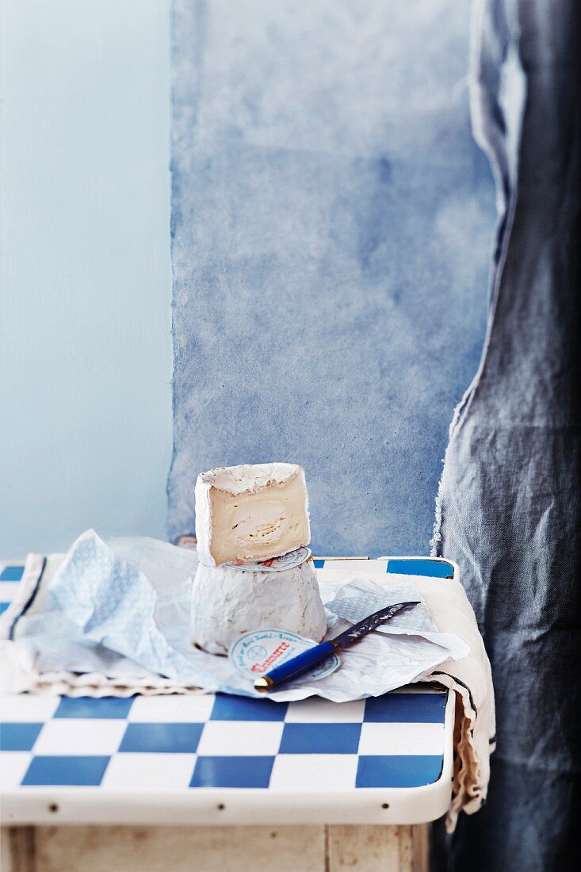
Q: Which spans more at its longest, the round cheese label at (276, 654) or the crumpled white paper at (154, 625)?
A: the crumpled white paper
Q: Let me know the depth of the metal knife blade. In feet, please. A rough figure will do.
A: 4 ft
